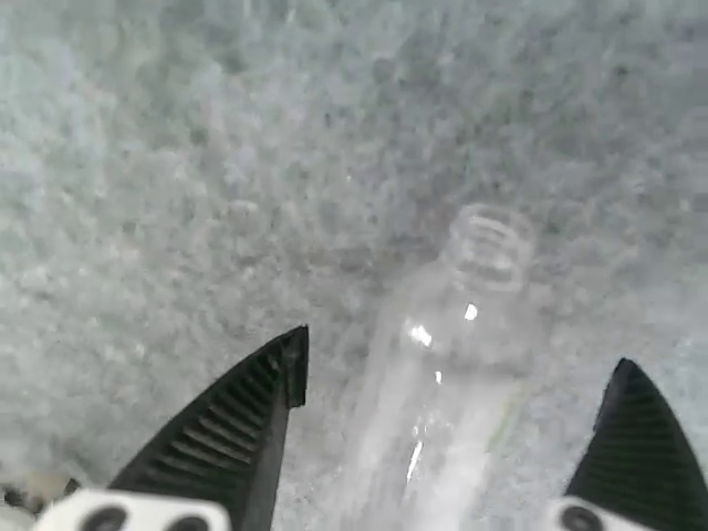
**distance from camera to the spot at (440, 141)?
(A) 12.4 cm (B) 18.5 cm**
(A) 12.4 cm

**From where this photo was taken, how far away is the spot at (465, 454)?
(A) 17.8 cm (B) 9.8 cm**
(A) 17.8 cm

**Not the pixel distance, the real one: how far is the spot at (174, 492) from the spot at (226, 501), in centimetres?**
0.8 cm

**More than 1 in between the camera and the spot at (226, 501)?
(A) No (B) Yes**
(B) Yes

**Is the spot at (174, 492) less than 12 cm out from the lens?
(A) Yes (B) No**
(A) Yes

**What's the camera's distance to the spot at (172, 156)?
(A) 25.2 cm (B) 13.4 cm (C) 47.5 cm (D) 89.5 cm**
(B) 13.4 cm

